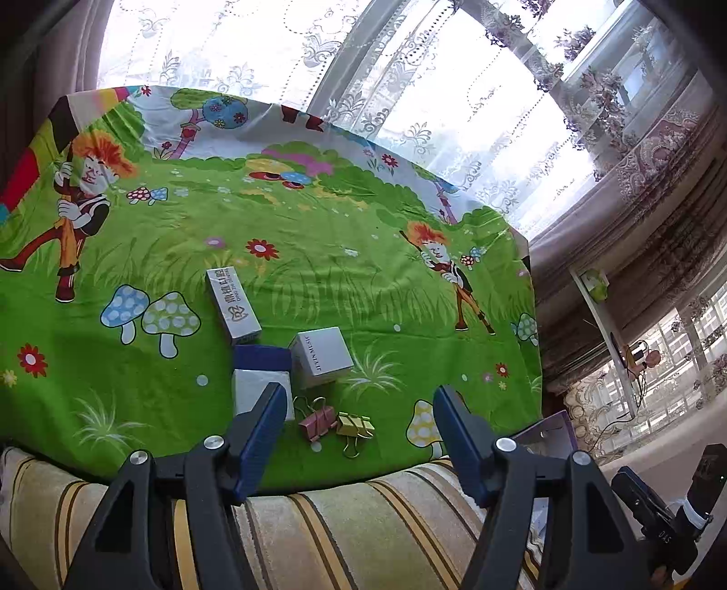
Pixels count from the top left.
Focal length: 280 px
1. Quick one: the bed at pixel (x=318, y=254) or the small boxes at pixel (x=322, y=356), which is farther out from the camera?
The bed
2. Depth estimate for the long box at pixel (x=232, y=305), please. Report lengths in inches. Roughly is fine.
9 in
3. Estimate how far from the lens the spot at pixel (x=196, y=272) is. Report lengths in inches. Roughly is fine.
10 in
4. The spot at pixel (x=149, y=233) or the spot at pixel (x=333, y=130): which one is nearer the camera?
The spot at pixel (x=149, y=233)
